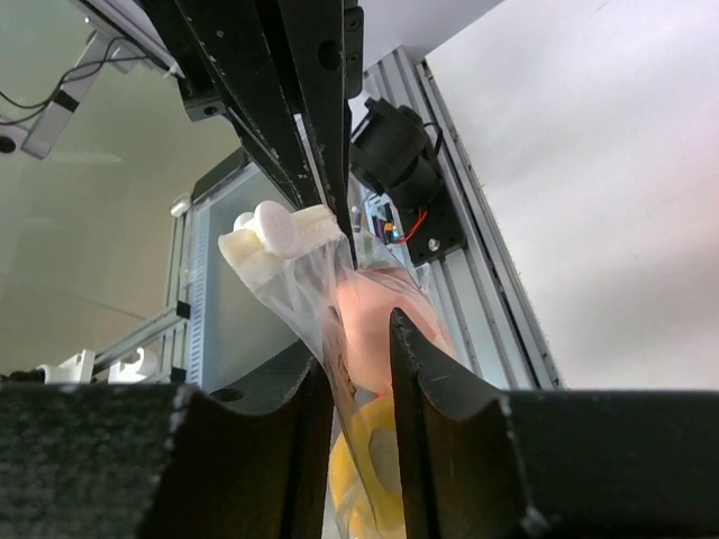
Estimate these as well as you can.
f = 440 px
<question>How far apart are point (x=458, y=348) and point (x=188, y=476) in real space, point to point (centimetres)?</question>
<answer>43.8 cm.</answer>
<question>At what distance from the camera does point (x=539, y=25) appear (centimetres)?</question>
<answer>56.4 cm.</answer>
<question>What's the range from the camera to point (x=564, y=153) (centimetres)?</question>
<answer>47.1 cm.</answer>
<question>Along the optical axis, what's the offset from point (x=188, y=476) to point (x=458, y=348) (centimetres)?</question>
<answer>41.9 cm.</answer>
<question>Give the depth of point (x=637, y=73) relative to the camera. (in centimetres)</question>
<answer>45.7 cm.</answer>
<question>I need to know which is nearer the camera, point (x=252, y=374) or point (x=134, y=113).</question>
<answer>Point (x=252, y=374).</answer>
<question>How much is the distance from point (x=539, y=25) to point (x=637, y=73) (centimetres)?</question>
<answer>16.5 cm.</answer>
